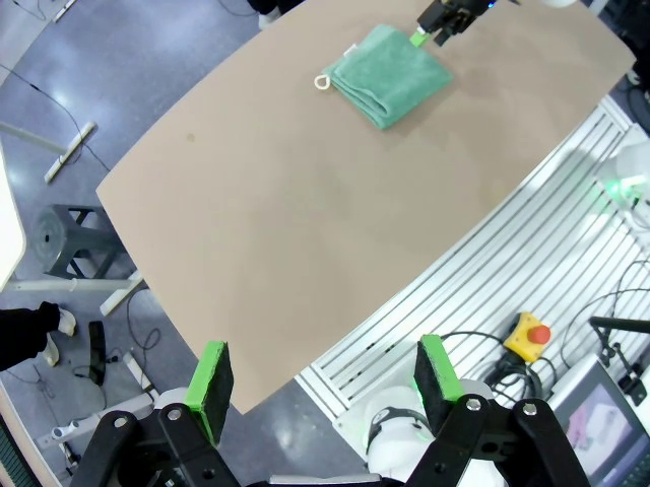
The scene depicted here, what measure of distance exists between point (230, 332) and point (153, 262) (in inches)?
8.51

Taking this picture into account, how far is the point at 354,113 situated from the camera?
2.141ft

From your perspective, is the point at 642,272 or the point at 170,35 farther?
the point at 170,35

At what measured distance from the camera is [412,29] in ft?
2.131

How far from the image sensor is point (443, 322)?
2.386ft

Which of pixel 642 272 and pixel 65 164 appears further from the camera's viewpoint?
pixel 65 164

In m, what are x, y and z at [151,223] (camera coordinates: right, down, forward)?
(-0.354, -0.055, 0.701)

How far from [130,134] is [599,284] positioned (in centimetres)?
213.4

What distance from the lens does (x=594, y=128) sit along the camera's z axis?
699 millimetres

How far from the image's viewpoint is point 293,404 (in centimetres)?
152.4

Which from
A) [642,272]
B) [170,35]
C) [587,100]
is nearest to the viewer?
[587,100]

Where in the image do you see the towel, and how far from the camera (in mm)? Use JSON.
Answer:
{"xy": [391, 76], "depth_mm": 647}

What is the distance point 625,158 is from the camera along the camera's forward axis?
2.079 ft

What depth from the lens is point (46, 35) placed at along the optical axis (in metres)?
2.066

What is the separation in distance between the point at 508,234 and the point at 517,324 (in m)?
0.192

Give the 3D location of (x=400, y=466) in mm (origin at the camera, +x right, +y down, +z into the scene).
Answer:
(110, 311, 461)

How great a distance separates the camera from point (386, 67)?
2.131ft

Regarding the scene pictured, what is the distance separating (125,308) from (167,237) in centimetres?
122.7
